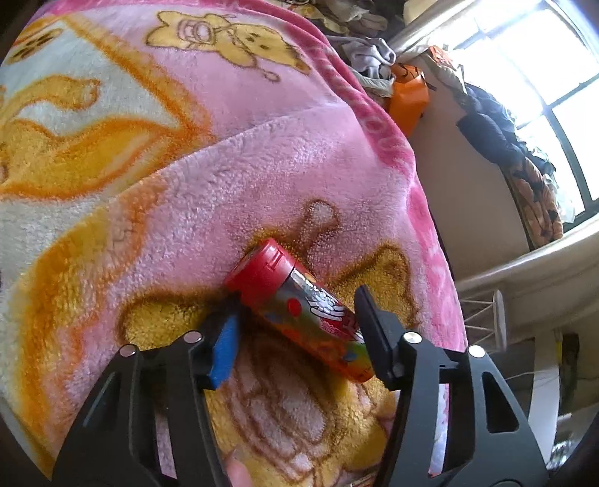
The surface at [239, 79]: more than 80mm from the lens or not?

yes

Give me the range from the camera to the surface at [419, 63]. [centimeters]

The depth is 105cm.

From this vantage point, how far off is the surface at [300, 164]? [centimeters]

Looks like 14cm.

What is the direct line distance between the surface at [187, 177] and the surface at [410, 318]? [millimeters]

Best guess: 190mm.

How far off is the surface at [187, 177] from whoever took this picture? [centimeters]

Roughly 8cm.

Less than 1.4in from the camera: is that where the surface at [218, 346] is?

no

